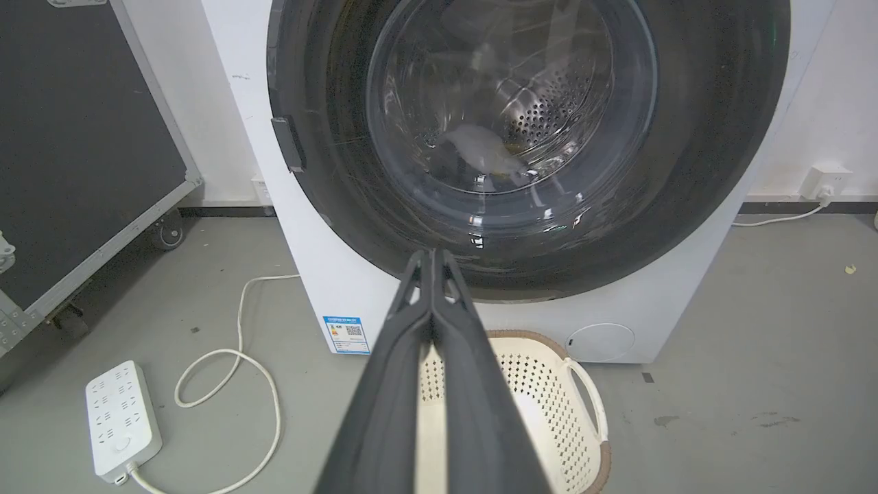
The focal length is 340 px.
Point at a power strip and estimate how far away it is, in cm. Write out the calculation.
Pixel: (123, 429)
Edges: (90, 431), (154, 415)
Apparent size = sqrt((154 - 90)**2 + (431 - 415)**2) = 66 px
Physical size ~ 11.7 cm
Depth = focal length * physical size / apparent size = 340 * 11.7 / 66 = 60.3 cm
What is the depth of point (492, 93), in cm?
39.5
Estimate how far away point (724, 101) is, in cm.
29.4
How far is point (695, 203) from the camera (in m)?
0.35
